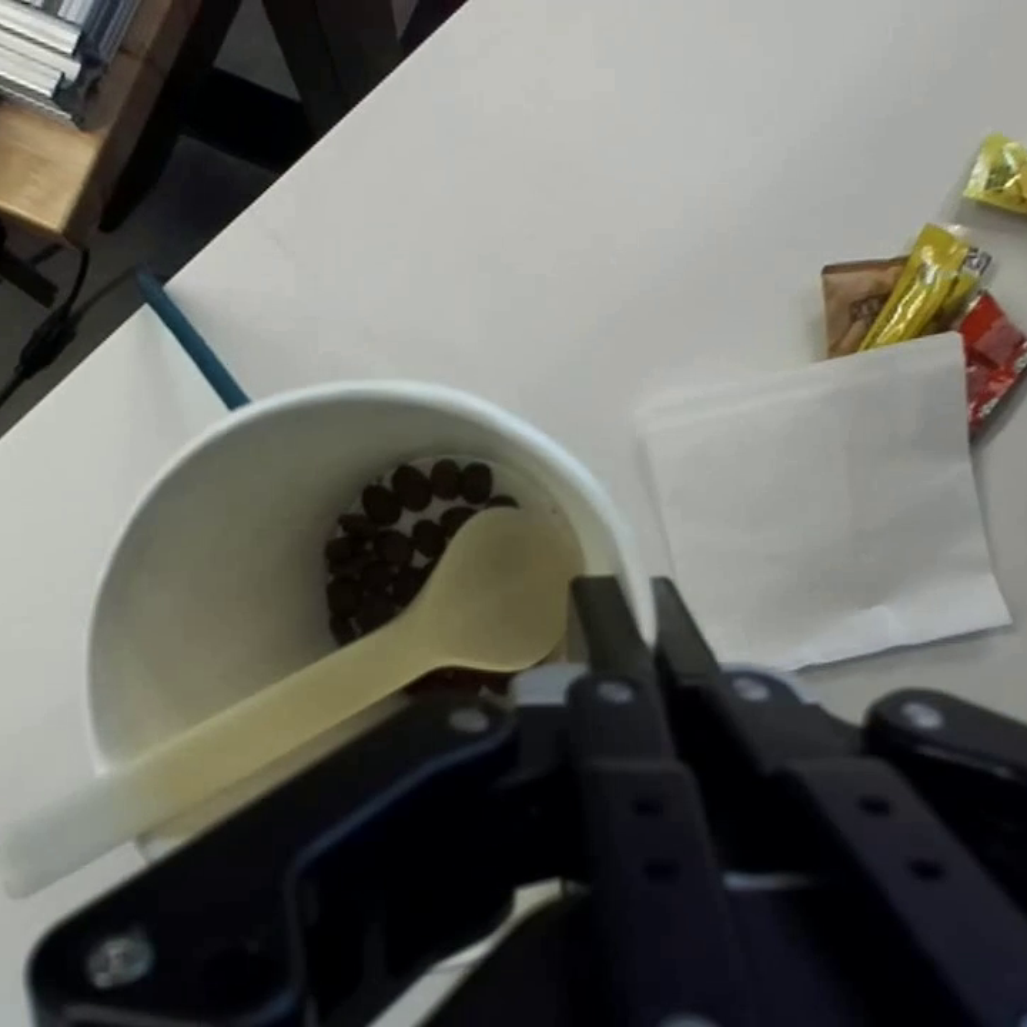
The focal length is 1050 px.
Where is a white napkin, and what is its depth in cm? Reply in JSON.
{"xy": [826, 522], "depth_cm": 41.8}
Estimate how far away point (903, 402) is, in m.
0.411
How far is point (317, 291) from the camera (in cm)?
44.1
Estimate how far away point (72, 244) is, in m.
0.542
